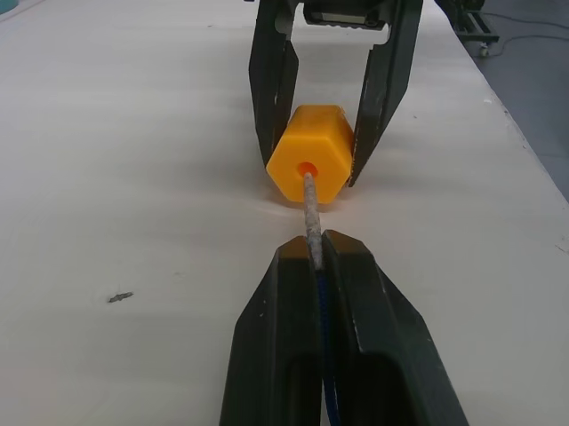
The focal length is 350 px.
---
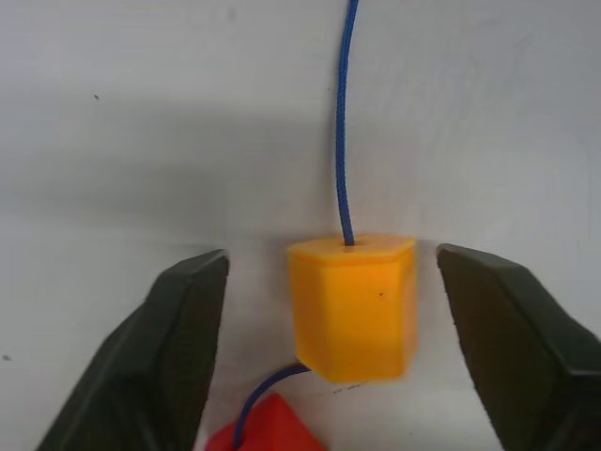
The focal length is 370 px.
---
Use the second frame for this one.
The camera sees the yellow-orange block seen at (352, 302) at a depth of 82 mm.
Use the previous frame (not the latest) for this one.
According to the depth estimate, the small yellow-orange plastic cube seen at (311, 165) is 128 mm from the camera.
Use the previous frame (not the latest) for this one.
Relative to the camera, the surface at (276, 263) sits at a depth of 76 mm.
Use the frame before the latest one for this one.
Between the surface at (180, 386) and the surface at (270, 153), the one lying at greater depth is the surface at (270, 153).
